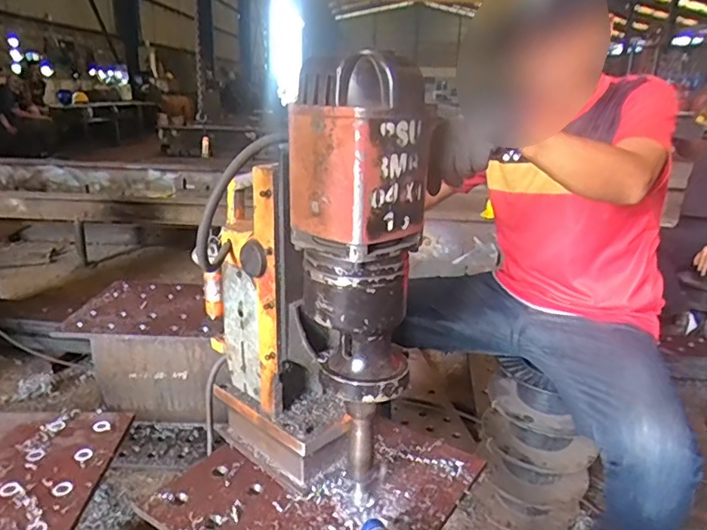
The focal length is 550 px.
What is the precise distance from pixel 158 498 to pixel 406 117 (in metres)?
0.657

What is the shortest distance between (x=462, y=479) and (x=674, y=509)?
322mm

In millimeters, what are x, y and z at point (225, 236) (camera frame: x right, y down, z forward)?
(-202, -45, 871)

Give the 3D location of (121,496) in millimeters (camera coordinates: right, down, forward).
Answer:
(-591, 589, 1401)

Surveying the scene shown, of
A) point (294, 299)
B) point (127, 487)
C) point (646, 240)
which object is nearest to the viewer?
point (294, 299)

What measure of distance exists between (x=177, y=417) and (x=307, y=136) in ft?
4.346

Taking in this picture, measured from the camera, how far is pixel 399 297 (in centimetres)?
71.1

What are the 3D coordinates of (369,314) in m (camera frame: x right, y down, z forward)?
(0.020, 0.061, 0.684)

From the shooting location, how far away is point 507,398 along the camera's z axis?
1248mm

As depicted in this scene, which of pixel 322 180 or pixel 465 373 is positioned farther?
pixel 465 373

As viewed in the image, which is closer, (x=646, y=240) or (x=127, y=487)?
(x=646, y=240)

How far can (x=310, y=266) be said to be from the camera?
0.697m

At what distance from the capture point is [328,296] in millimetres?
683

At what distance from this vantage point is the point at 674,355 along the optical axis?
1.941 m

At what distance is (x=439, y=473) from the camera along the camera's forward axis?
88.0 cm

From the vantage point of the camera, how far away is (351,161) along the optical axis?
0.606 metres

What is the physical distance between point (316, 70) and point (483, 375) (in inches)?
33.80

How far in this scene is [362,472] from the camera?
79.7cm

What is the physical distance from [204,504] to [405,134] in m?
0.603

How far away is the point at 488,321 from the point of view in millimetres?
1178

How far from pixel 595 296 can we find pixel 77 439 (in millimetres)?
1001

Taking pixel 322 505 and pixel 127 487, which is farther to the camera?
pixel 127 487

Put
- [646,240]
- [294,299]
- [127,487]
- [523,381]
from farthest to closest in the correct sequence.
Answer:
[127,487] > [523,381] > [646,240] > [294,299]
